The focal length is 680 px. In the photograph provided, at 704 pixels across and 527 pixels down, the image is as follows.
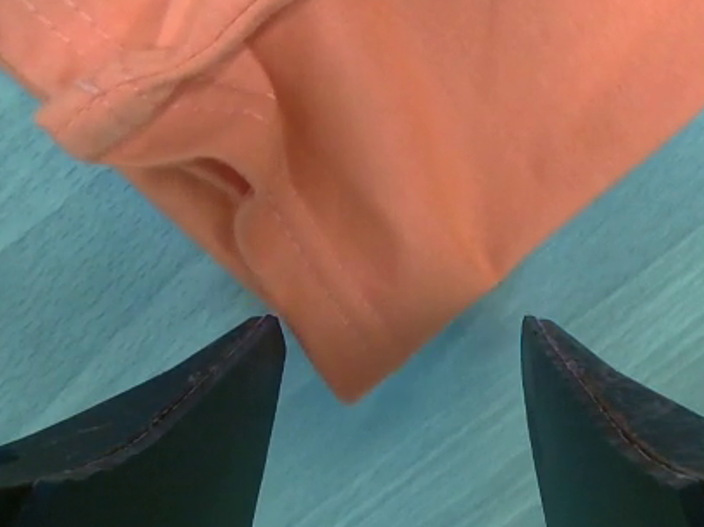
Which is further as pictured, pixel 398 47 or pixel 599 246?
pixel 599 246

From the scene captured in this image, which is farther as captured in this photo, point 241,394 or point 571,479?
point 241,394

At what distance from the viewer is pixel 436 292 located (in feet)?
0.489

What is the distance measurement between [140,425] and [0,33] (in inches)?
3.47

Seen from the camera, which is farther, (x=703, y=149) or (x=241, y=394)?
(x=703, y=149)

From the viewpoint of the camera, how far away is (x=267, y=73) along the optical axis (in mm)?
135

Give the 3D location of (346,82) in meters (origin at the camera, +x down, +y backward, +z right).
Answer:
(-0.036, -0.134, -0.001)

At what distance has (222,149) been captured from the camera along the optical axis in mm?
134

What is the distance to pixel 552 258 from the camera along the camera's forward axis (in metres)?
0.162

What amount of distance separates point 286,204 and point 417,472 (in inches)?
3.46

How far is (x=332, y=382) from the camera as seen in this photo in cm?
16.1

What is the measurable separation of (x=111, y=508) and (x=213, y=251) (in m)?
0.085

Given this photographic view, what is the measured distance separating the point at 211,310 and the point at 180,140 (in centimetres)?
5.0

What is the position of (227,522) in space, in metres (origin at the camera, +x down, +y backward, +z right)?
(0.042, -0.112, -0.020)

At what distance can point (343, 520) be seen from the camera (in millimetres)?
193

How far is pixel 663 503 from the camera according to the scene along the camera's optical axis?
5.8 centimetres

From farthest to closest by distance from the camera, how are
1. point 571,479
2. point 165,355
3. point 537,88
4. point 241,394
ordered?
point 165,355, point 537,88, point 241,394, point 571,479

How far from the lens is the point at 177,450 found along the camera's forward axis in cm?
9.0

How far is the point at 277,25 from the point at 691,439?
10.1 cm

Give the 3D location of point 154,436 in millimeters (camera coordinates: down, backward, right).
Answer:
(21, -86, -24)

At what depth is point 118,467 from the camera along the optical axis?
0.074 meters

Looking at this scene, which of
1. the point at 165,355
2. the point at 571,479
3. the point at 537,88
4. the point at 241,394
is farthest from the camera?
the point at 165,355

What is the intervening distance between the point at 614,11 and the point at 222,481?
118 millimetres
